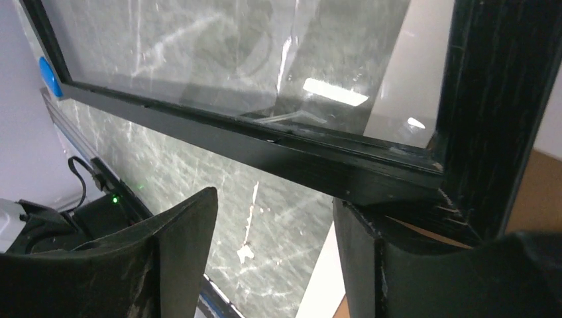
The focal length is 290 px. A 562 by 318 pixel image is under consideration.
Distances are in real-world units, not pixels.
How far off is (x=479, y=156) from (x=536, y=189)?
0.99 inches

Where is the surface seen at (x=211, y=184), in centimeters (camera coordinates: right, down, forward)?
(-6.4, 2.3, 24.6)

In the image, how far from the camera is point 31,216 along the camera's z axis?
0.357 metres

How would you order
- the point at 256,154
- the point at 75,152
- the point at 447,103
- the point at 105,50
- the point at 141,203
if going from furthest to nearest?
the point at 75,152, the point at 141,203, the point at 105,50, the point at 256,154, the point at 447,103

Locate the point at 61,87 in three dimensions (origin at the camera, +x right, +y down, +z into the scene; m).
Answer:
(-0.274, -0.086, 0.346)

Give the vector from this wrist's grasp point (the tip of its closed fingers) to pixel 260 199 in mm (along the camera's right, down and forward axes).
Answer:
(-12, 11, 56)

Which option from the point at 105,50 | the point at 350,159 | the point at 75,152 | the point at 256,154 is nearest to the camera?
the point at 350,159

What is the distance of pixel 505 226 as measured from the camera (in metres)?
0.089

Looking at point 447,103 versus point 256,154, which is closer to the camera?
point 447,103

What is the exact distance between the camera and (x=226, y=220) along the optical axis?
0.256 meters

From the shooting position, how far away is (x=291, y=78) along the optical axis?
0.142m

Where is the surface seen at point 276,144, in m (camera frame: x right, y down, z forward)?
(-0.004, -0.006, 0.130)

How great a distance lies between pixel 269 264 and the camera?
9.39 inches

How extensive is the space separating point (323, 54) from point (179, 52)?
11.6cm

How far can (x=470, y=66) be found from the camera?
82 mm

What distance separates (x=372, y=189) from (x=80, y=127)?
0.527 metres

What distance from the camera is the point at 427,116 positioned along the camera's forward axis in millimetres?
106

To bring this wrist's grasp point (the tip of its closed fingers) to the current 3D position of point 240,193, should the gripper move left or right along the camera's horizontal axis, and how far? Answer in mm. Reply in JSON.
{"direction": "left", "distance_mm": 29}

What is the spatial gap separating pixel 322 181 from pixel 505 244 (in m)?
0.085

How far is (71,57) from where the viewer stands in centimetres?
34.6

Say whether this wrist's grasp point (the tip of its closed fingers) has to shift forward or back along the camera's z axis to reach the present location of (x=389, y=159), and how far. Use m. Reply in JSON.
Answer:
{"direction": "back", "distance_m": 0.043}

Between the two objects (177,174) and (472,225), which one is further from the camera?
(177,174)

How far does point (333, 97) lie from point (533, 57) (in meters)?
0.072

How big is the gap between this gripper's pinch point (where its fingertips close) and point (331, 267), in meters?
0.072

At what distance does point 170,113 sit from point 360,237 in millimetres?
153

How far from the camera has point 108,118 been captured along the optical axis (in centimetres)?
35.6
